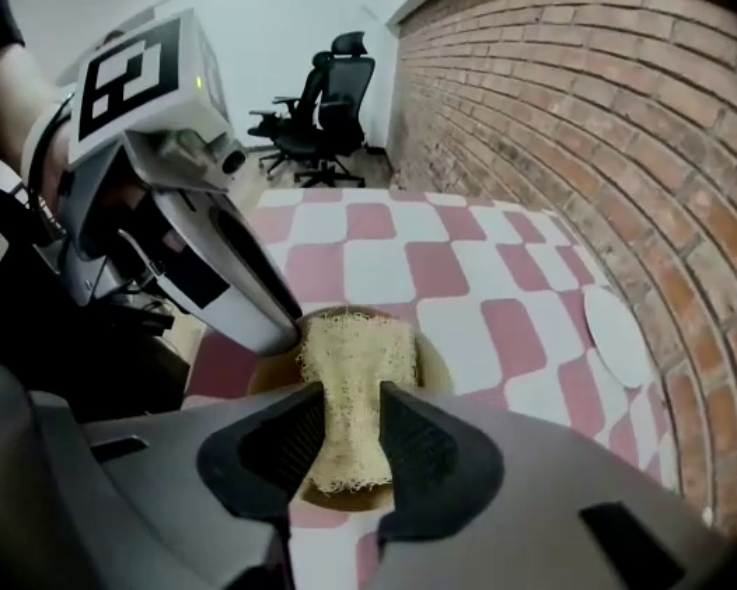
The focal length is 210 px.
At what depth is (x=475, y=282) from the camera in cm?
23.6

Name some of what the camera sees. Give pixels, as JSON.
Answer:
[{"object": "bowl", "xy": [435, 362]}]

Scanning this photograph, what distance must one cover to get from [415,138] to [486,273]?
1.448 metres

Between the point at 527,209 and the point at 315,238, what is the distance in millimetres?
419

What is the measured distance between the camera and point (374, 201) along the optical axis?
313 mm

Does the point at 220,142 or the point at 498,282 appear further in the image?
the point at 498,282

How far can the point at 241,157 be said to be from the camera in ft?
0.363

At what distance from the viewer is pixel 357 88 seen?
108.8 cm

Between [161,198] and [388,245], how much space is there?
227 millimetres

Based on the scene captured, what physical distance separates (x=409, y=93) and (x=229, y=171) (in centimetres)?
187.4

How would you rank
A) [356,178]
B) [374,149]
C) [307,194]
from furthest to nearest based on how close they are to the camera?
[374,149] → [356,178] → [307,194]

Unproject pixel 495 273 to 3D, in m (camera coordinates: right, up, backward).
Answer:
(0.159, 0.025, -0.247)

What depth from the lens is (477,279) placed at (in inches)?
9.39

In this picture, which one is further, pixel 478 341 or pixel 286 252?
pixel 286 252

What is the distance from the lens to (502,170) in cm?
53.6

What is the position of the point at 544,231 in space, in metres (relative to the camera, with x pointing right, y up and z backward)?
(0.325, 0.110, -0.323)

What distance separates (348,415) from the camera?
4.37 inches

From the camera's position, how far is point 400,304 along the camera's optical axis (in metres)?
0.210
